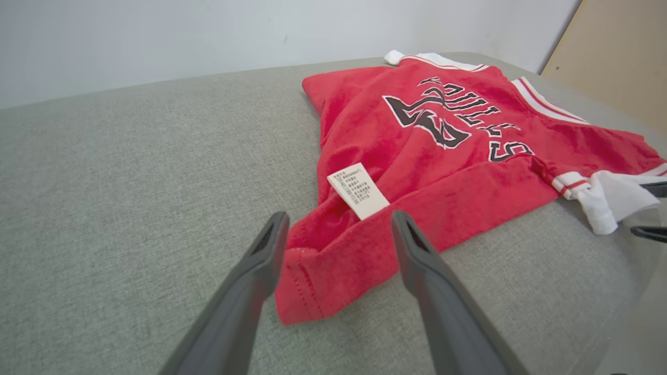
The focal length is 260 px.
Measured across, the white care label seen at (358, 190) comes to 3.1 cm.
The z-distance from the camera to the white care label seen at (358, 190) is 14.2 cm.
